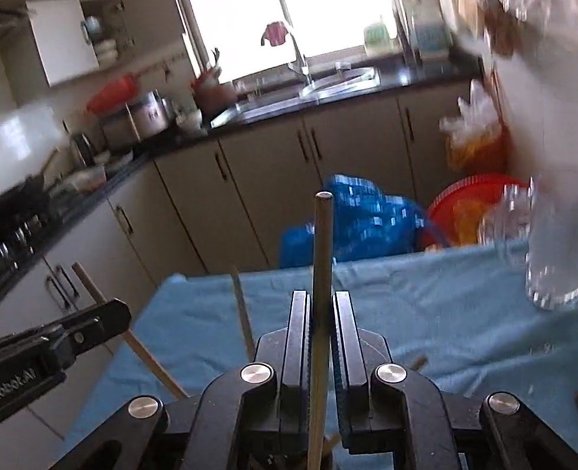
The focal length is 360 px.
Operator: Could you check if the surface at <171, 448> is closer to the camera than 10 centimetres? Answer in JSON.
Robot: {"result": true}
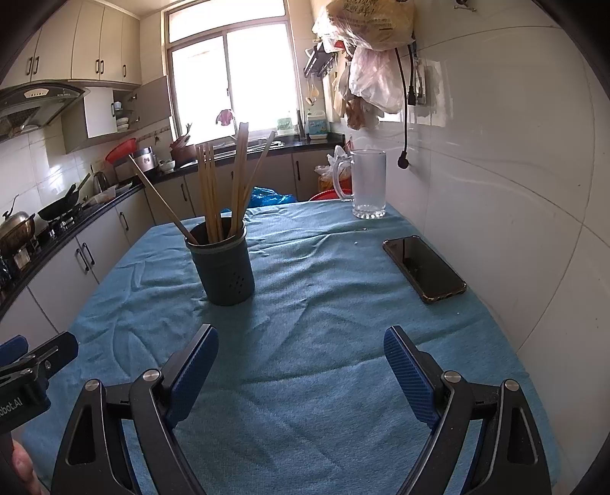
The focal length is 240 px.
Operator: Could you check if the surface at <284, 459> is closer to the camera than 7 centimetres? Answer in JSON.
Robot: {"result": false}
